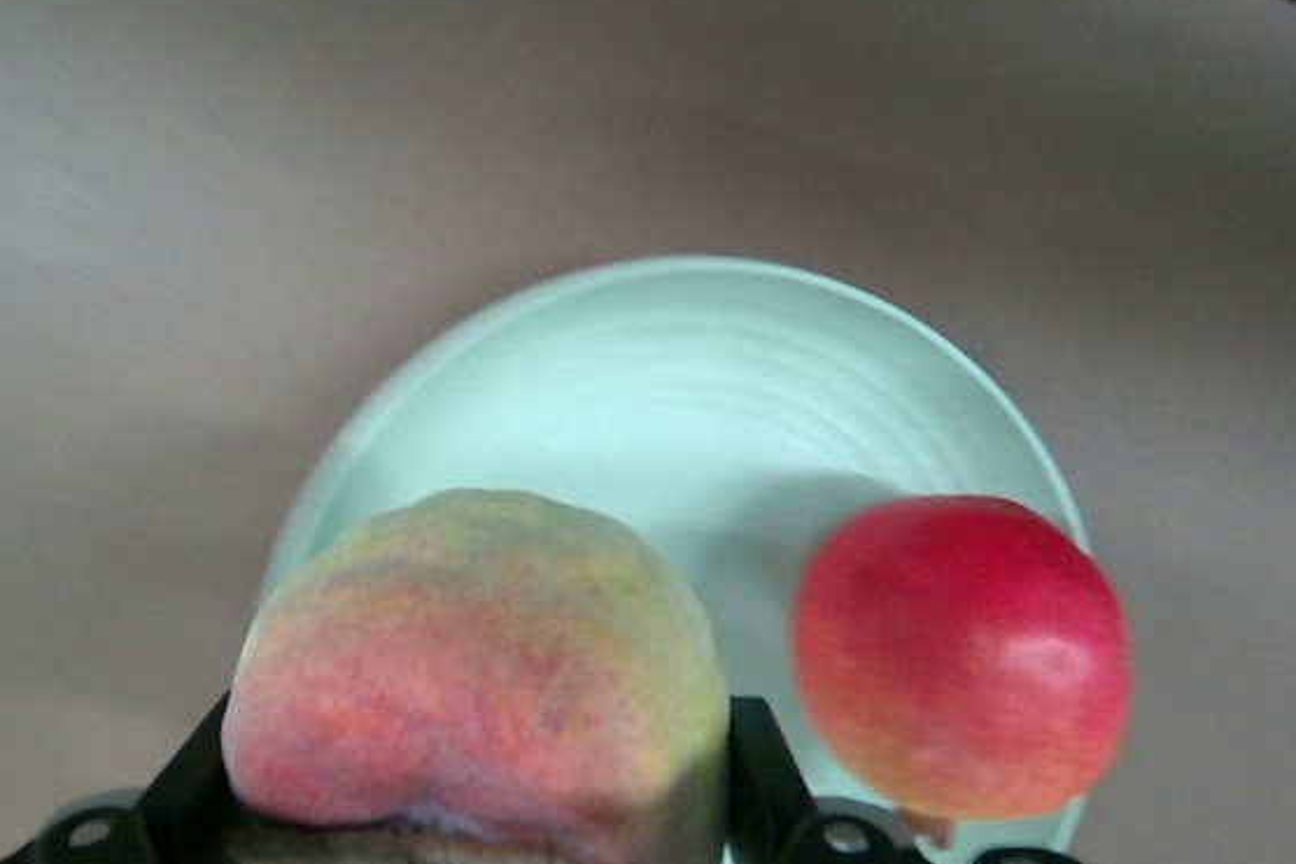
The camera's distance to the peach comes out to twelve centimetres.
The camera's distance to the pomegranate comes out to twenty centimetres.
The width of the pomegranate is eight centimetres.
